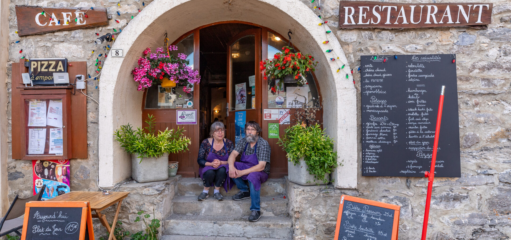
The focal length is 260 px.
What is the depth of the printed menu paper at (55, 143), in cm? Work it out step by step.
Endpoints: (56, 127), (56, 155)
Actual size ≈ 36.3 cm
Apparent size = 155 - 127 = 28 px
Distance from the camera = focal length · actual size / apparent size = 260 · 36.3 / 28 = 337.1 cm
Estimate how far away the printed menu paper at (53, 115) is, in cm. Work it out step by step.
Endpoints: (54, 100), (54, 126)
Actual size ≈ 34.9 cm
Apparent size = 126 - 100 = 26 px
Distance from the camera = focal length · actual size / apparent size = 260 · 34.9 / 26 = 349.0 cm
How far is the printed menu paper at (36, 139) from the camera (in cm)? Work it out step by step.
Endpoints: (37, 128), (37, 154)
Actual size ≈ 34.0 cm
Apparent size = 154 - 128 = 26 px
Distance from the camera = focal length · actual size / apparent size = 260 · 34.0 / 26 = 340.0 cm
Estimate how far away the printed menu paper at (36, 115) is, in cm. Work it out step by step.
Endpoints: (37, 100), (37, 126)
Actual size ≈ 34.0 cm
Apparent size = 126 - 100 = 26 px
Distance from the camera = focal length · actual size / apparent size = 260 · 34.0 / 26 = 340.0 cm
